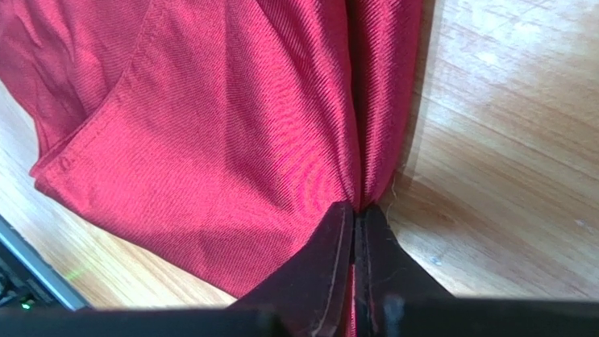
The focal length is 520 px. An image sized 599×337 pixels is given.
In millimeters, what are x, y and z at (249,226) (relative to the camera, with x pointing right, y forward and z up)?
(-17, 190, -21)

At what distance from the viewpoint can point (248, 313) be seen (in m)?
0.036

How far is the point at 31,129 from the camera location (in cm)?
31.7

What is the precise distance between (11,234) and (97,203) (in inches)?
11.40

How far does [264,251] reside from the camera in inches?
7.46

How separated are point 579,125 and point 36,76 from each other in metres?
0.253

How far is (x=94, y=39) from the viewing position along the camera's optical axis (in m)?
0.209

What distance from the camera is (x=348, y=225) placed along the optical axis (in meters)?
0.121

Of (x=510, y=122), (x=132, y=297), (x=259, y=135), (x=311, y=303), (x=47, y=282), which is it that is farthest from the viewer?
(x=47, y=282)

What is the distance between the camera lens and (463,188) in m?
0.124

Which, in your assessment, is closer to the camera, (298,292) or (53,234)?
(298,292)

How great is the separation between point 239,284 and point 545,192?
134 millimetres

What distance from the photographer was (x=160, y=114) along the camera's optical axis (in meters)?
0.200

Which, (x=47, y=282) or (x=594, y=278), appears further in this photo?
(x=47, y=282)

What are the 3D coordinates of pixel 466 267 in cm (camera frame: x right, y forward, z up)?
(4.5, 13.5, -2.6)

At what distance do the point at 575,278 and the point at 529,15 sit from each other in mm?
61

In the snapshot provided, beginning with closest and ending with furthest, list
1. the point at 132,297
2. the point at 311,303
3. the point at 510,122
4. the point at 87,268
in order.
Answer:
the point at 311,303 → the point at 510,122 → the point at 132,297 → the point at 87,268

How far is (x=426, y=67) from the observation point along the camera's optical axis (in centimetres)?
11.5

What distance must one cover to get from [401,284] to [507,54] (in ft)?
0.168

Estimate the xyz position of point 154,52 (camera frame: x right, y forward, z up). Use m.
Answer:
(-0.050, 0.186, 0.041)

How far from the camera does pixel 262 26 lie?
0.143m

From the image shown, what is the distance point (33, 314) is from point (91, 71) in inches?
7.97

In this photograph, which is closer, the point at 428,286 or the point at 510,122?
the point at 428,286
